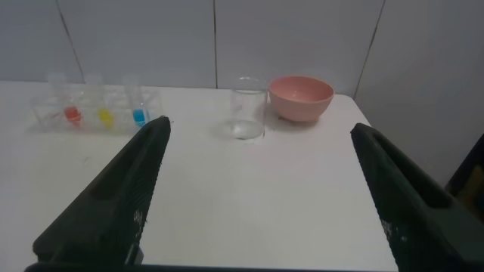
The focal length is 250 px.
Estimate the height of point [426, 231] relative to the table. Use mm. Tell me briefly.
Its height is 239 mm.
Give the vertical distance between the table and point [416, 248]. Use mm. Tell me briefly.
It's 231 mm up.
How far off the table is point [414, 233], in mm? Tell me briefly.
It's 234 mm up.
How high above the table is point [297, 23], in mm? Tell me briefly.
It's 182 mm up.
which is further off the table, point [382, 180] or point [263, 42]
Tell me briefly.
It's point [382, 180].
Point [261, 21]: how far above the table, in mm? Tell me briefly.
It's 184 mm up.
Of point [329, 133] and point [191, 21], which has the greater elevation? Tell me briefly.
Point [191, 21] is higher.
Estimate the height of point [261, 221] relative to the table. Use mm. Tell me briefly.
It's 0 mm up.
